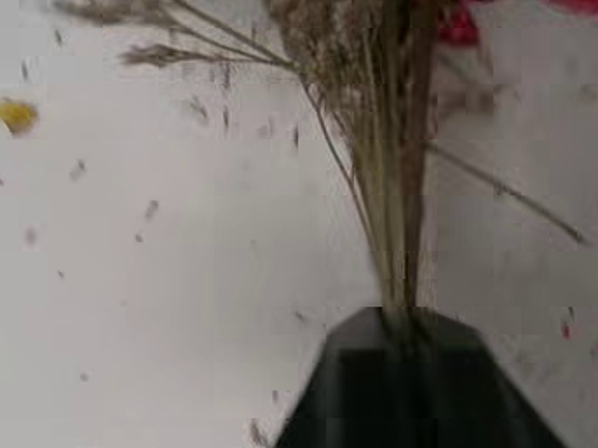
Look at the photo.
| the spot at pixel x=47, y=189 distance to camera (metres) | 0.144 |
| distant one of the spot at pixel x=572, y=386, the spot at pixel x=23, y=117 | spot at pixel x=23, y=117 |
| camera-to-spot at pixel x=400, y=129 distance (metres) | 0.097 |
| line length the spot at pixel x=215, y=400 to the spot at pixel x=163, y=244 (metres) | 0.032 |
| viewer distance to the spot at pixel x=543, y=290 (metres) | 0.122 |
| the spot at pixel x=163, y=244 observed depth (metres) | 0.136 |
